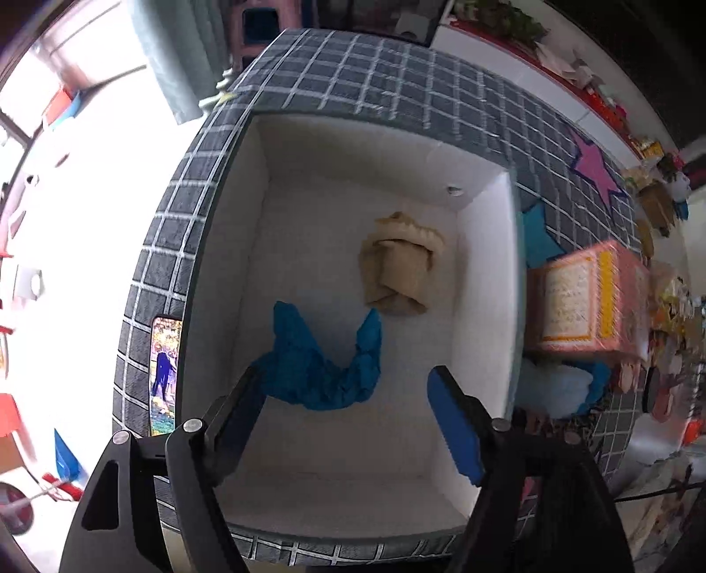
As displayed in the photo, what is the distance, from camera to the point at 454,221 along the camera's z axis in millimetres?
254

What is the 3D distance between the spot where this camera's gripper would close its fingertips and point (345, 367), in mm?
95

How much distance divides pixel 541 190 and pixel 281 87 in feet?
1.206

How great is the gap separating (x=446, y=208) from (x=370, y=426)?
222 millimetres

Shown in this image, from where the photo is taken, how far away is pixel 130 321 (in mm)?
211

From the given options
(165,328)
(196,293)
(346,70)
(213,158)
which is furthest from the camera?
(346,70)

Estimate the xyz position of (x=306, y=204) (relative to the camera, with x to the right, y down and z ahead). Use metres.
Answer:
(-0.037, -0.089, 0.237)

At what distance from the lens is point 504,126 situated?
0.942 ft

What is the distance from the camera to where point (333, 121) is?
161mm

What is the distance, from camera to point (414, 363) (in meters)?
0.231

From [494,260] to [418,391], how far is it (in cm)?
13.1

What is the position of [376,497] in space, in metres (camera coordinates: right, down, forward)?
(0.025, 0.162, 0.179)

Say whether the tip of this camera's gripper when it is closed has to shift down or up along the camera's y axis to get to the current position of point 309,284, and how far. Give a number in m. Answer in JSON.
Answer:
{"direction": "up", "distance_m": 0.048}

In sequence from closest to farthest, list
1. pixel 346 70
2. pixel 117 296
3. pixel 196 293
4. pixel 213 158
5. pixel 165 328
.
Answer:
1. pixel 196 293
2. pixel 165 328
3. pixel 213 158
4. pixel 346 70
5. pixel 117 296

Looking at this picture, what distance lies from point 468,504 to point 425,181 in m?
0.268

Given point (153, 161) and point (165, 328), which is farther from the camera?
point (153, 161)

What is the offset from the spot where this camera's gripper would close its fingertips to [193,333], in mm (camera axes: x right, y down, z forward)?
(-87, -16, 6)

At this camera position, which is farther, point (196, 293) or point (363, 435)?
point (363, 435)

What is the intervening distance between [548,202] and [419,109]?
212 millimetres

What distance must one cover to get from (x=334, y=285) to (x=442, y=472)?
0.194 metres

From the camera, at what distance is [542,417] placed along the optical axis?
0.194 m

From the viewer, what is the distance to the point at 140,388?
20.1 cm

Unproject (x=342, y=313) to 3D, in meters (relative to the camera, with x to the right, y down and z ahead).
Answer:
(-0.003, 0.011, 0.229)

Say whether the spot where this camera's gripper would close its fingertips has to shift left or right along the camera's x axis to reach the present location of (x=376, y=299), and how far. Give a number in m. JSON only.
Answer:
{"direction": "right", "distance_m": 0.025}

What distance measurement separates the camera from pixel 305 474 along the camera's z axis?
0.681ft

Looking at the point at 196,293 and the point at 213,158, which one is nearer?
the point at 196,293

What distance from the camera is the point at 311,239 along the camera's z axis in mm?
234
